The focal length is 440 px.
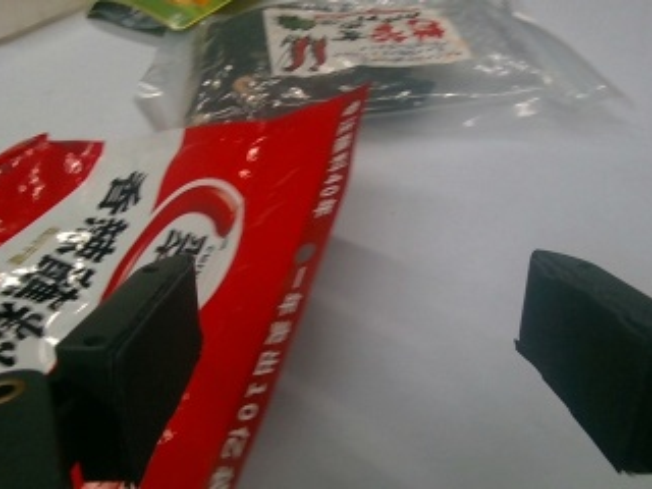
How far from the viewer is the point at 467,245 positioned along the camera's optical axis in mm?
201

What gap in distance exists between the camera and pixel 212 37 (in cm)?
30.1

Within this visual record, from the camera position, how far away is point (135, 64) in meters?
0.338

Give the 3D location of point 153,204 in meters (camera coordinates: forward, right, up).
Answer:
(0.210, -0.082, 0.019)

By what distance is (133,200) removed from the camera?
0.718ft

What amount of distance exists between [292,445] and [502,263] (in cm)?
11.5

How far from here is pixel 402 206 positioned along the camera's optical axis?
0.220 metres

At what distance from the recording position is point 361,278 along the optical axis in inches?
7.60

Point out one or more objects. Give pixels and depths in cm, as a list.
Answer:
- red bag [145,235]: 20.1 cm

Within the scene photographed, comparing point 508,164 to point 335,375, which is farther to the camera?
point 508,164

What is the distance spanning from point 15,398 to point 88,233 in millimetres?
177

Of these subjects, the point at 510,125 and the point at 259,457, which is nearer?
the point at 259,457

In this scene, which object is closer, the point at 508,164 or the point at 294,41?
the point at 508,164

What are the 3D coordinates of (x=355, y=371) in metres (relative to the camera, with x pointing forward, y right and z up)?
(0.165, 0.011, -0.047)

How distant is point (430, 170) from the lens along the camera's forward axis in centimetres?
23.6

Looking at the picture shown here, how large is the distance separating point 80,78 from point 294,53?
17.6cm

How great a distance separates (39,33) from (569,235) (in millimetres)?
448

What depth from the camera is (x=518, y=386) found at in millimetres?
158
